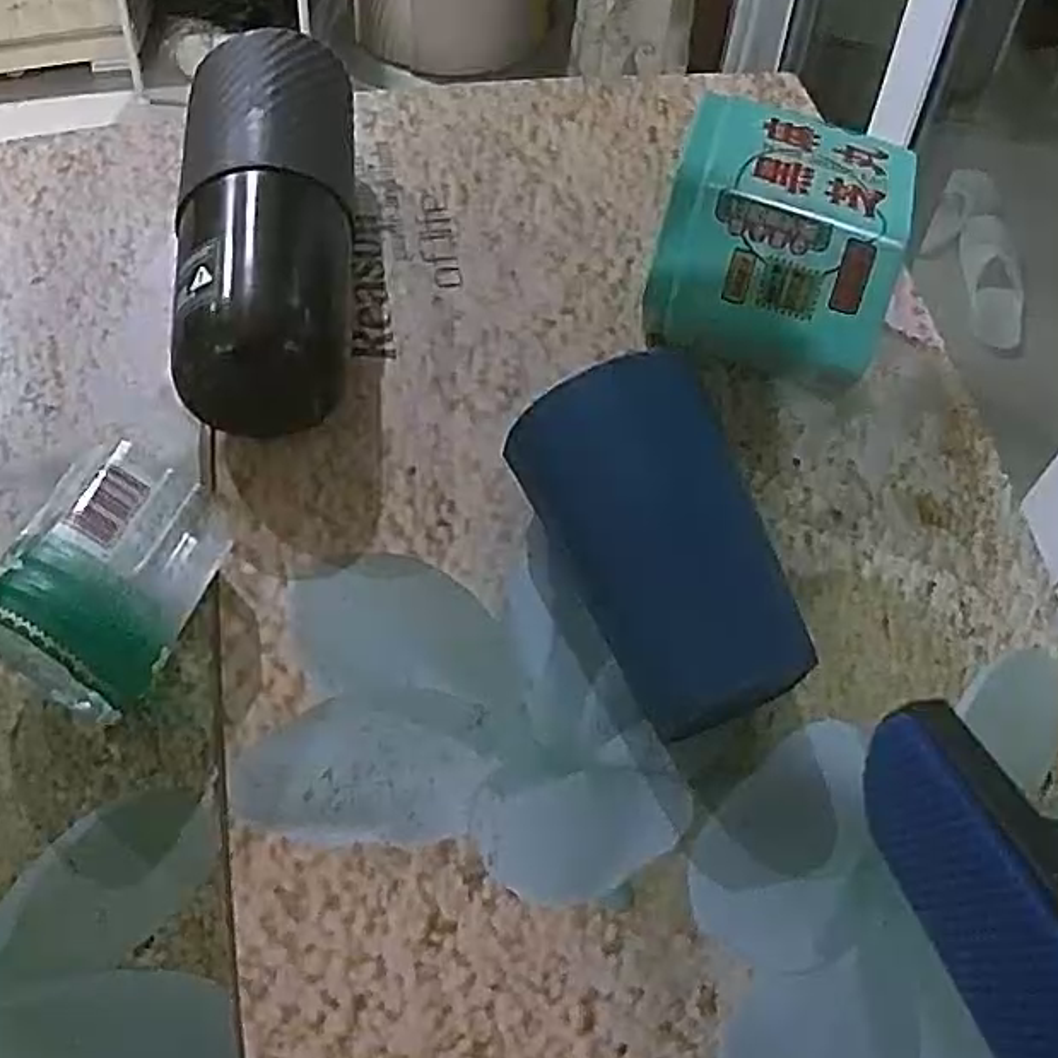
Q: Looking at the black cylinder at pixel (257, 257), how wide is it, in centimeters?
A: 7.1cm.
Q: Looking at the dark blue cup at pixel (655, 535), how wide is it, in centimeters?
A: 6.3cm.
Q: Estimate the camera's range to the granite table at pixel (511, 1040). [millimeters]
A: 281mm.
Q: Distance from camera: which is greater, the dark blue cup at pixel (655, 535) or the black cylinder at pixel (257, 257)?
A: The black cylinder.
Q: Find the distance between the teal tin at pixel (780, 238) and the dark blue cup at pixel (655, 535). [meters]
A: 0.125m.
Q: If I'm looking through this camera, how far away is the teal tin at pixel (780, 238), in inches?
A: 14.5in.
